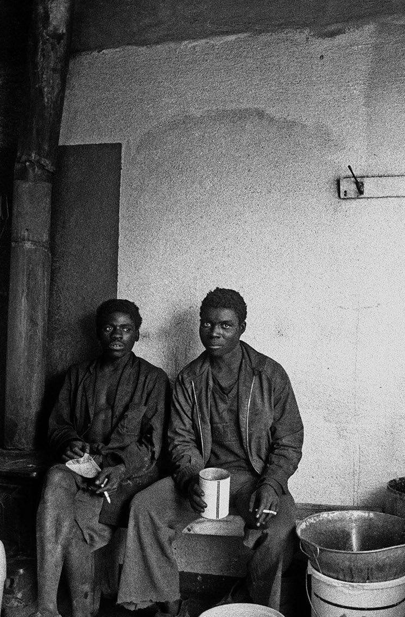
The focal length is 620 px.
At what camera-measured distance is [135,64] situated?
4150mm

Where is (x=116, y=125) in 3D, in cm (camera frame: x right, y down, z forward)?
(-55, -118, 415)

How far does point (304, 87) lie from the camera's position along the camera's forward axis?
3794 mm

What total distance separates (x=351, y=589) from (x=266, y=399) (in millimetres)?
1123

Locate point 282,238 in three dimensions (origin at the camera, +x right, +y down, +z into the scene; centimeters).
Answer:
(48, -42, 375)

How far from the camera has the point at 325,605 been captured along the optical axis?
102 inches

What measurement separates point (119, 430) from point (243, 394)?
2.38 ft

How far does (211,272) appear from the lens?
3.86 meters

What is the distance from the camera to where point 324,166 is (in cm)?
372

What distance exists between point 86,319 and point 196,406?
3.45ft

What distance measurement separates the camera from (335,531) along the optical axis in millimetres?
3020

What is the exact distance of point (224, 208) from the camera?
388cm

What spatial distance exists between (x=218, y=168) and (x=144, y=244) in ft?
2.16

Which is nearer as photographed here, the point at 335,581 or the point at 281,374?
the point at 335,581

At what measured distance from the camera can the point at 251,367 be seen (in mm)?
3461

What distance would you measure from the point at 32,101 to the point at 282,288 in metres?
1.90

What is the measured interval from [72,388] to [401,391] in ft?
6.32

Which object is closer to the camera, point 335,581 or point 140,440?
point 335,581

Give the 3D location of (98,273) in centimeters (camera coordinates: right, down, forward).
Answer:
(-66, -22, 407)

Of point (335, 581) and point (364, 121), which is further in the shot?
point (364, 121)

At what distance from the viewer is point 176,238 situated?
13.0 feet
